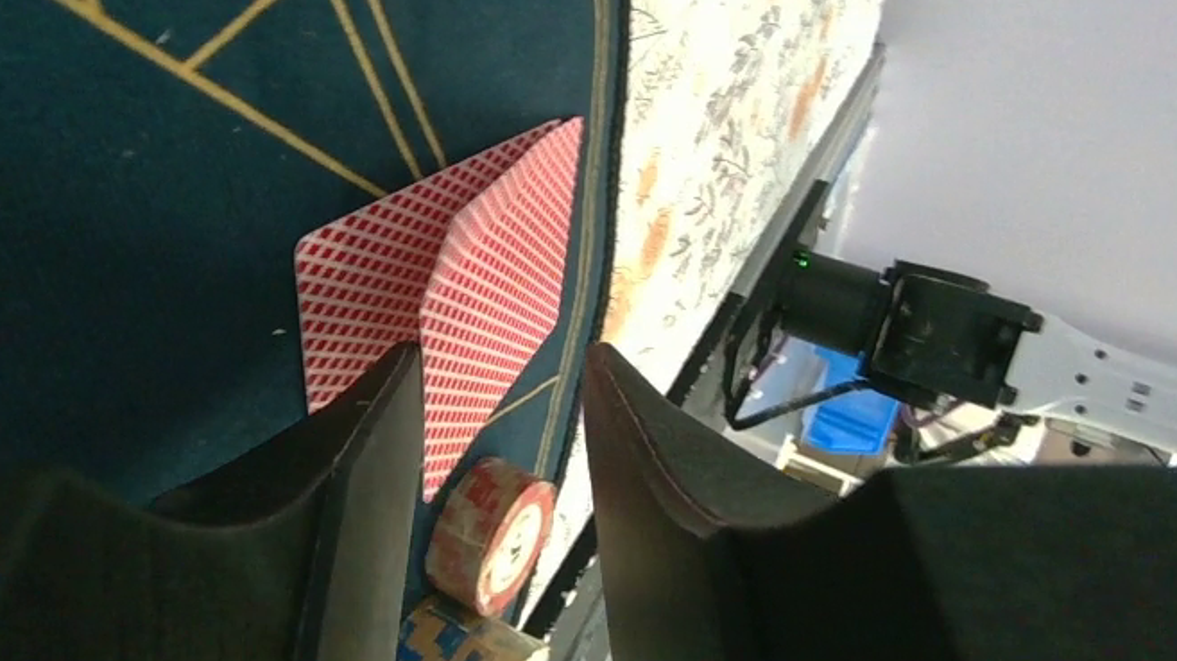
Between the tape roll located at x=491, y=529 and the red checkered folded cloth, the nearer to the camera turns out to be the red checkered folded cloth.
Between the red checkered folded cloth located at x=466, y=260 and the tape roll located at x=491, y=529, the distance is 80 mm.
